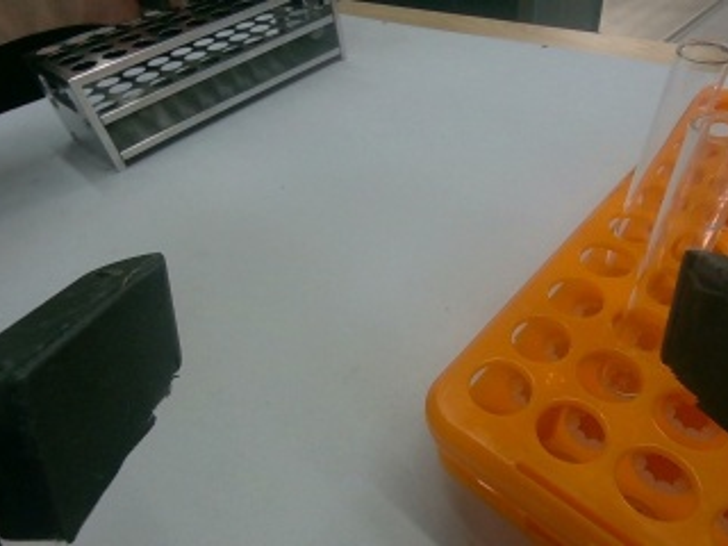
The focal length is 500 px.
Tell me the distance between the camera and the point at 42,64.
[A] 38.0 cm
[B] 163.9 cm
[C] 78.9 cm
[D] 340.4 cm
[A] 38.0 cm
From this vantage point, how far off is the point at 58,285?
[A] 29.5 cm
[B] 41.9 cm
[A] 29.5 cm
How far would I have to move to get from the point at 408,42 to the point at 58,285 in a straight line?
[A] 38.9 cm
[B] 74.1 cm
[A] 38.9 cm
Estimate how far the point at 64,255 lies from the point at 692,208 in the physical scene.
[A] 33.4 cm
[B] 66.6 cm
[C] 132.9 cm
[A] 33.4 cm
How far is the point at 274,503 located from the point at 483,67?
[A] 19.0 cm
[B] 39.0 cm
[B] 39.0 cm
Guess how far the point at 64,255 is from the lens.
[A] 31.6 cm
[B] 18.7 cm
[A] 31.6 cm
From the camera's point of view, which is nearer: the point at 274,503 or the point at 483,67?
[A] the point at 483,67
[B] the point at 274,503
[B] the point at 274,503
